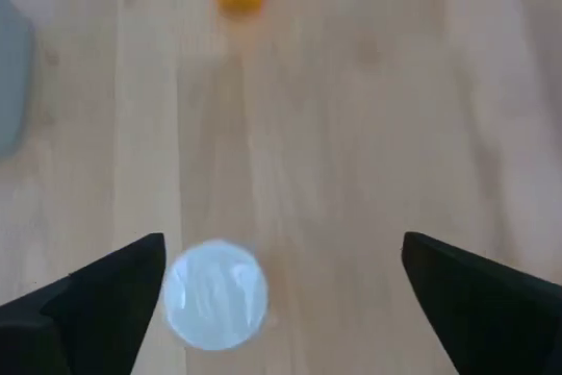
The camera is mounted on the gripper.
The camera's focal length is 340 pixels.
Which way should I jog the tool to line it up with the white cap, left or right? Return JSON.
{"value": "left"}
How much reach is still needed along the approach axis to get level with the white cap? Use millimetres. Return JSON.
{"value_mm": 22}
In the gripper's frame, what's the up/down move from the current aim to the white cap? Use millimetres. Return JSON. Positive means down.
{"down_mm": 32}
